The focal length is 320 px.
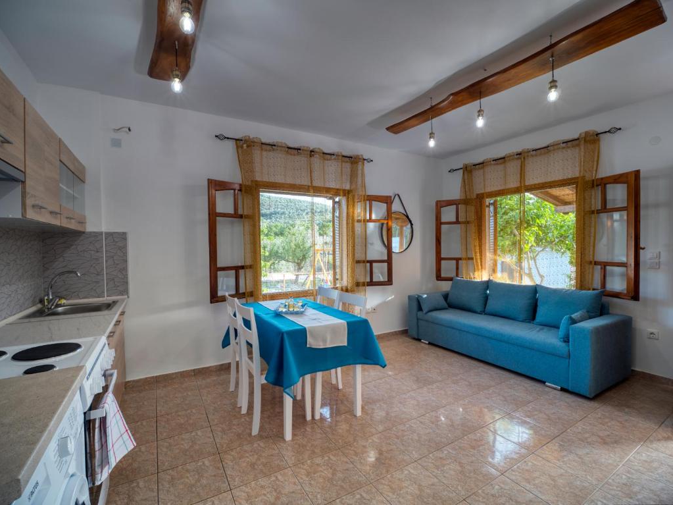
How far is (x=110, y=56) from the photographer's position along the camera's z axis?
229cm

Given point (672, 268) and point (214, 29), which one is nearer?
point (214, 29)

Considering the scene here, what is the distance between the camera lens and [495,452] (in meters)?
2.04

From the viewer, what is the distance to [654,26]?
181cm

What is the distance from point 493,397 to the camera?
9.14ft

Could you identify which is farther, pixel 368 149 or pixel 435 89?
pixel 368 149

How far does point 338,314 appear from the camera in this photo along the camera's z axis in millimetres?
2646

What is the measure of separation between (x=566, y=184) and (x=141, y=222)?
4.52 meters

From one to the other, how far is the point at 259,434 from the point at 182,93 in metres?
2.90

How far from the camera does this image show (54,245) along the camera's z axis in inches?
106

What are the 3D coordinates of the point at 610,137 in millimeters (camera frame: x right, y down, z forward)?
(2829, -1189, 3304)

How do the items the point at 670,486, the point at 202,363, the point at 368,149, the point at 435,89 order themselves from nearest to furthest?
1. the point at 670,486
2. the point at 435,89
3. the point at 202,363
4. the point at 368,149

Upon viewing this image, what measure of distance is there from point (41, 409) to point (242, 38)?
87.1 inches

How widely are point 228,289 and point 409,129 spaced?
268 cm

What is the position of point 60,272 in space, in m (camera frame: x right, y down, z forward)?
(-2.34, 0.17, 2.71)

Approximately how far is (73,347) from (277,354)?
1.09 m

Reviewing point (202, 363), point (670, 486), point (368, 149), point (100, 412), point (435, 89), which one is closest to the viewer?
point (100, 412)

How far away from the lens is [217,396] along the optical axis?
2809mm

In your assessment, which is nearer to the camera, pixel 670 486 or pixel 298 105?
pixel 670 486

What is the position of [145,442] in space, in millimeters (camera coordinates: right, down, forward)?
(-1292, 1288, 2160)

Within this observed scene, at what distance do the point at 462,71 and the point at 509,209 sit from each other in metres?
2.33

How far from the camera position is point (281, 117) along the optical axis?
3.41 meters

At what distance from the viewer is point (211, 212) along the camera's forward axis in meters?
3.16
